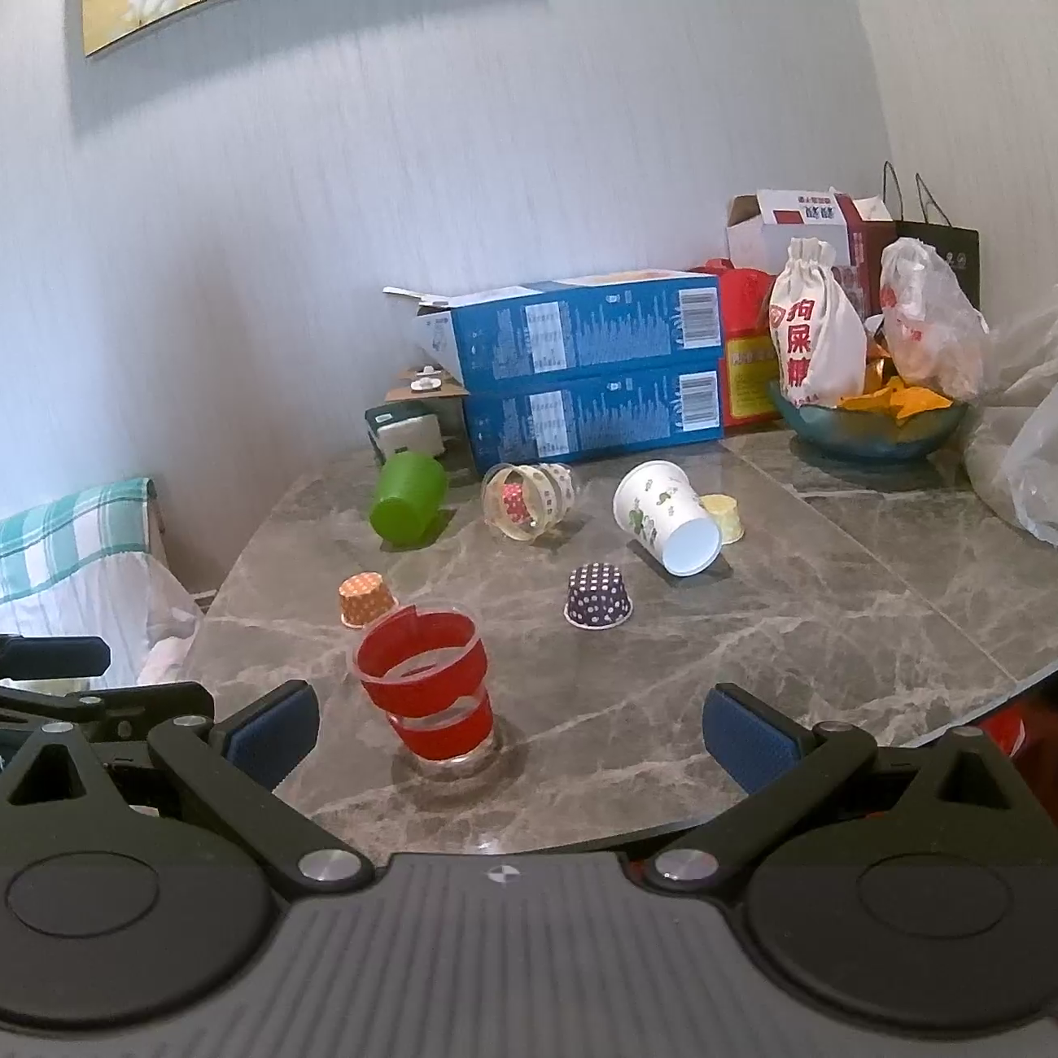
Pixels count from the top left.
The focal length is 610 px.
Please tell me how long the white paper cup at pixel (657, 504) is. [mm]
About 96 mm.
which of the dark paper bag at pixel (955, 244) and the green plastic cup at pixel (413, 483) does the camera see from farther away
The dark paper bag.
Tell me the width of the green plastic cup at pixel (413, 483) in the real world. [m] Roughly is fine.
About 0.06 m.
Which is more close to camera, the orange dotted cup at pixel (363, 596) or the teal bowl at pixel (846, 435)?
The orange dotted cup.
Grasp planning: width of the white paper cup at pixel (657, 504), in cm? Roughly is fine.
About 6 cm.
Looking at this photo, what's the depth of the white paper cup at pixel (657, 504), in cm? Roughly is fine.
About 45 cm.
